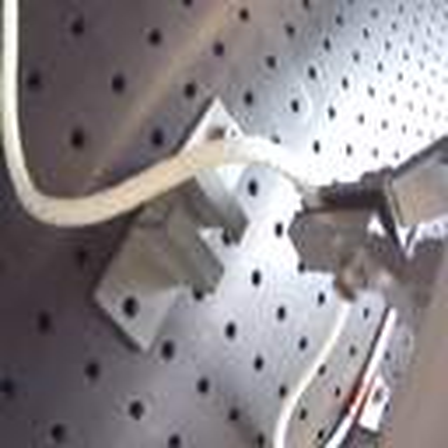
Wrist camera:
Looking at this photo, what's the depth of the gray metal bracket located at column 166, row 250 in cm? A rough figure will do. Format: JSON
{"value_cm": 14}

